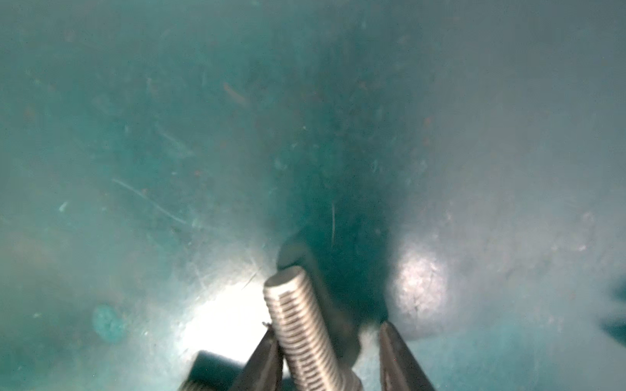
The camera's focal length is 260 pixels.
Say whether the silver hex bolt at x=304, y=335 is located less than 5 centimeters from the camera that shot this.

nope

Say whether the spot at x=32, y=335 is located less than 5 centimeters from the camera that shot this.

nope

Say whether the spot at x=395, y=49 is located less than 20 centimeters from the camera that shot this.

yep

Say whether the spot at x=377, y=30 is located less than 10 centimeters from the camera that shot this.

yep

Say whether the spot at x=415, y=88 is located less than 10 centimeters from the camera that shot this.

yep

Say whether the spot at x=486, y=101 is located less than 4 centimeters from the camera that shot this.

nope

